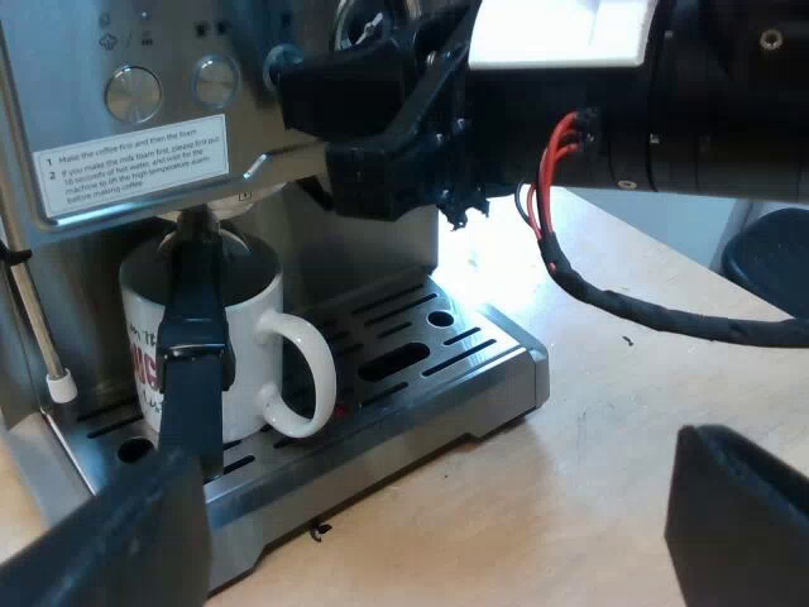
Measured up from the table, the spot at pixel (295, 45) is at 0.280 m.
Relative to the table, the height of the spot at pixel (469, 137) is 0.283 m.
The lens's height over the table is 0.379 m.
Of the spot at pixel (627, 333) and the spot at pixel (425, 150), the spot at pixel (627, 333) is lower.
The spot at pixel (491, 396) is 0.044 m above the table.
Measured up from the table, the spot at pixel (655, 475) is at 0.000 m.
